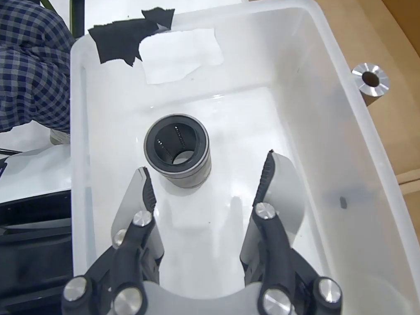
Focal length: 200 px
how long the white label at (179, 55) in real life
[cm] About 7.0cm.
What distance is there between the white label at (179, 55) and the silver metal bushing at (370, 84) in cm? About 18.9cm.
